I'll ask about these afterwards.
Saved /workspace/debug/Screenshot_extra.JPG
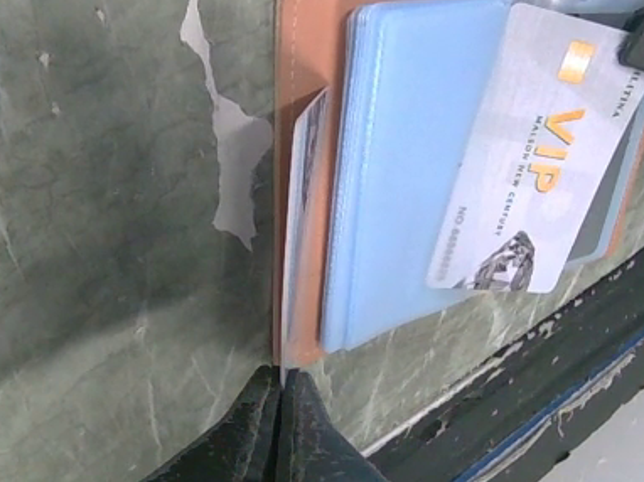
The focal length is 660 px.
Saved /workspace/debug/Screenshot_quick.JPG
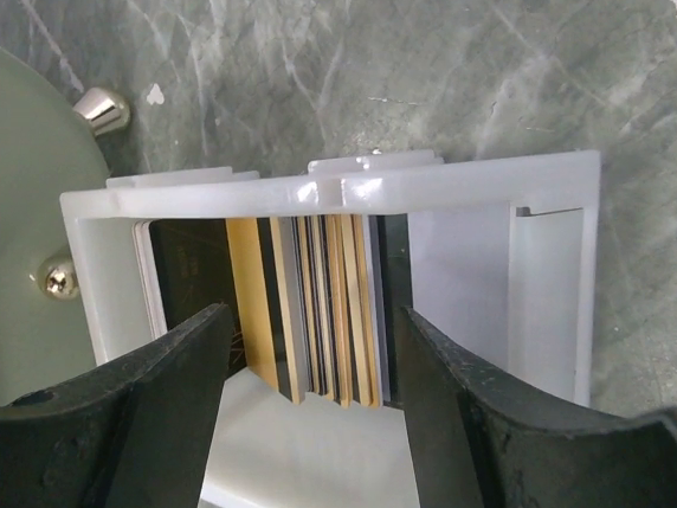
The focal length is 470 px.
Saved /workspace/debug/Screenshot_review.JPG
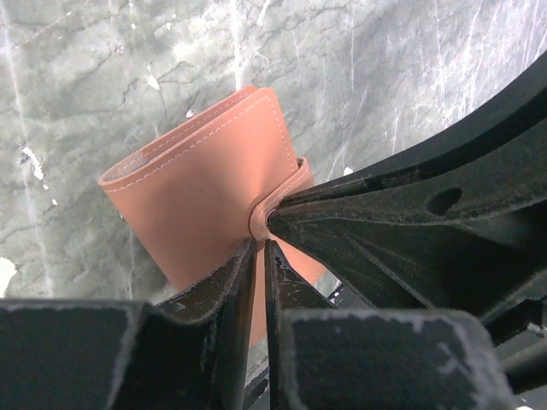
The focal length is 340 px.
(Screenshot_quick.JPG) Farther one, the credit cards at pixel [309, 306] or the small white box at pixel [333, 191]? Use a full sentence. Of the credit cards at pixel [309, 306] and the small white box at pixel [333, 191], the one farther from the camera is the credit cards.
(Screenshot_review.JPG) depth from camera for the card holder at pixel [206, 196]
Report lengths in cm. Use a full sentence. The card holder at pixel [206, 196] is at a depth of 12.8 cm.
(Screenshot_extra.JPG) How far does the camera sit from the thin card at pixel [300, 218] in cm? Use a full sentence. Along the camera's viewing axis, the thin card at pixel [300, 218] is 16.9 cm out.
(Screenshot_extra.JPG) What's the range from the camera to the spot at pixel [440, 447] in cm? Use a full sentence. As far as I can tell, the spot at pixel [440, 447] is 27.1 cm from the camera.
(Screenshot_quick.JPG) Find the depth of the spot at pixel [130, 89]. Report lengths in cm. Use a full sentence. The scene depth at the spot at pixel [130, 89] is 25.7 cm.
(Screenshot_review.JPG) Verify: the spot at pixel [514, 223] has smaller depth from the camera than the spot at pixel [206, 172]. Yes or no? Yes.
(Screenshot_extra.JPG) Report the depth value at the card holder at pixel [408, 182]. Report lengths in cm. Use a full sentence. The camera sees the card holder at pixel [408, 182] at a depth of 18.0 cm.
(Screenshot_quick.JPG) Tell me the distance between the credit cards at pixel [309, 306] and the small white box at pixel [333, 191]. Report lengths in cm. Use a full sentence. The direct distance between the credit cards at pixel [309, 306] and the small white box at pixel [333, 191] works out to 8.9 cm.
